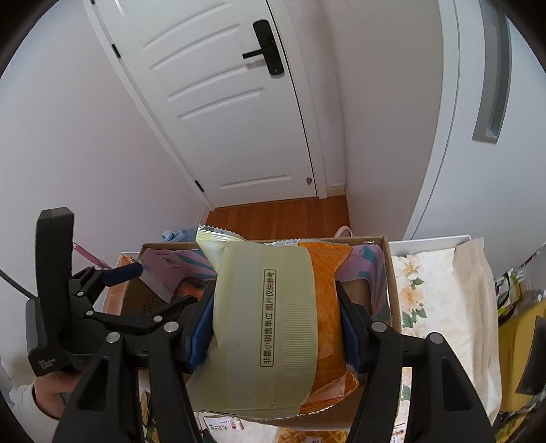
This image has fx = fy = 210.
From the viewpoint of this photo, the spot at pixel (x=104, y=139) is 0.660 metres away.
The camera's distance to the spot at pixel (x=219, y=162) is greater than its distance to the spot at pixel (x=269, y=59) by 0.533 metres.
The camera sees the spot at pixel (x=372, y=117) at a depth of 0.356 metres.
Comparing how far the spot at pixel (x=184, y=154) and the spot at pixel (x=115, y=203) are from the camera, the nearer is the spot at pixel (x=115, y=203).
A straight line from the spot at pixel (x=347, y=221) to the spot at pixel (x=115, y=203) would be 1.258 metres long.
Along the camera's viewing axis, the spot at pixel (x=347, y=221) is 1.194 metres out.
The segment joining the spot at pixel (x=219, y=162) and the spot at pixel (x=372, y=117) has a length of 0.990 metres.
